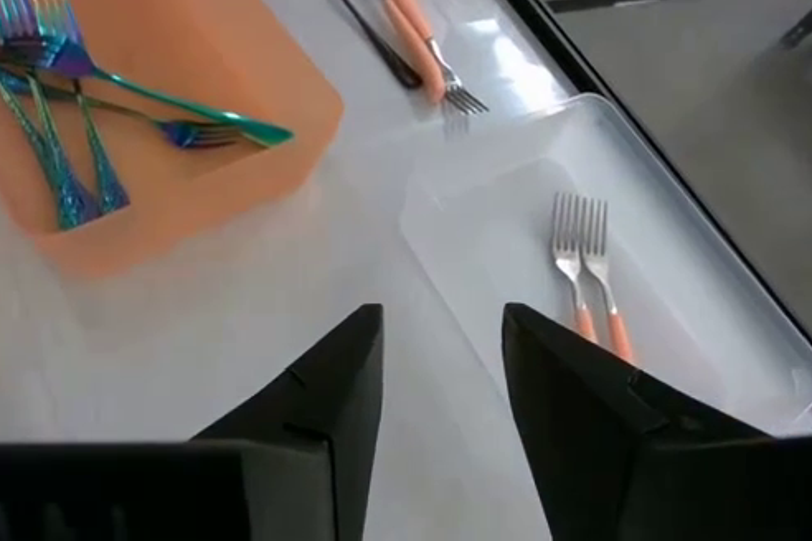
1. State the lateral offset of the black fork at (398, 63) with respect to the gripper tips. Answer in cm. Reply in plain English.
To line the gripper up with the black fork at (398, 63), it needs to move 1.6 cm left.
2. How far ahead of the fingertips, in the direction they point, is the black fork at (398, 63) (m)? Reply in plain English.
Counting only the direction the gripper points, the black fork at (398, 63) is ahead of the jaw tips by 0.384 m.
